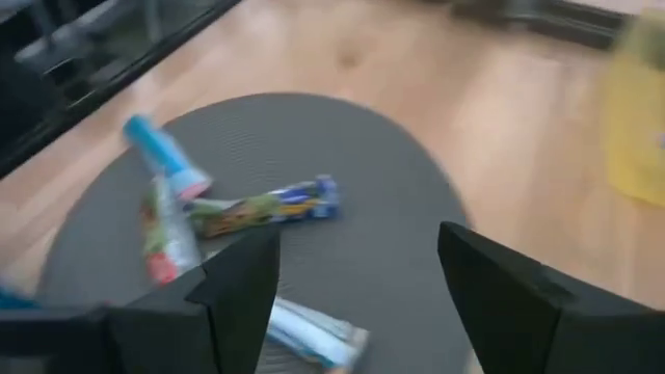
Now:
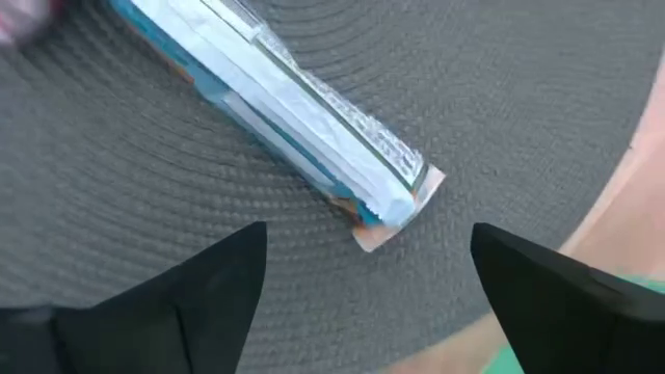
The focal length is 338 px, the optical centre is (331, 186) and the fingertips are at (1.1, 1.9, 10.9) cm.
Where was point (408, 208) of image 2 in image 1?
[348, 352]
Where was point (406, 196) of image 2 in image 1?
[344, 346]
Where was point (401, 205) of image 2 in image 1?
[343, 351]
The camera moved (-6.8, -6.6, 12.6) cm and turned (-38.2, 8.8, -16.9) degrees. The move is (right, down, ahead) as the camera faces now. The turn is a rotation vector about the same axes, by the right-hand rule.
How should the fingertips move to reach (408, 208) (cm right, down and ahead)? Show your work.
In image 1: (348, 352)
Lens distortion: small
With the camera's turn undone = (348, 352) rotated by (38.2, -8.8, 16.9) degrees = (283, 107)
Parallax in x = 283 − 408 = -125 px
Pixels from centre = 283 − 331 = -48 px
Depth = (focal length × move right − pixels from centre × move ahead) / parallax = (338 × (-6.8) − (-48) × 12.6) / (-125) = (-2298.4 − (-604.8)) / (-125) = -1693.6 / (-125) = 13.5 cm
Right of the camera = (x − centre x) × depth / focal length = (408 − 331) × 13.5 / 338 = 3.1 cm
Down from the camera = (y − centre y) × depth / focal length = (208 − 186) × 13.5 / 338 = 0.9 cm
Offset = (right, down, depth) − fingertips = (3.1, 0.9, 13.5) − (1.1, 1.9, 10.9) = (2.0, -1.0, 2.6) cm
Would closing now pinch that exact spot? no
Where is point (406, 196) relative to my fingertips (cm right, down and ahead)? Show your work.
In image 1: (344, 346)
Lens distortion: small
With the camera's turn undone = (344, 346) rotated by (38.2, -8.8, 16.9) degrees = (280, 101)
Parallax in x = 280 − 406 = -126 px
Pixels from centre = 280 − 331 = -51 px
Depth = (focal length × move right − pixels from centre × move ahead) / parallax = (338 × (-6.8) − (-51) × 12.6) / (-126) = (-2298.4 − (-642.6)) / (-126) = -1655.8 / (-126) = 13.1 cm
Right of the camera = (x − centre x) × depth / focal length = (406 − 331) × 13.1 / 338 = 2.9 cm
Down from the camera = (y − centre y) × depth / focal length = (196 − 186) × 13.1 / 338 = 0.4 cm
Offset = (right, down, depth) − fingertips = (2.9, 0.4, 13.1) − (1.1, 1.9, 10.9) = (1.8, -1.5, 2.2) cm
Would closing now pinch that exact spot? no
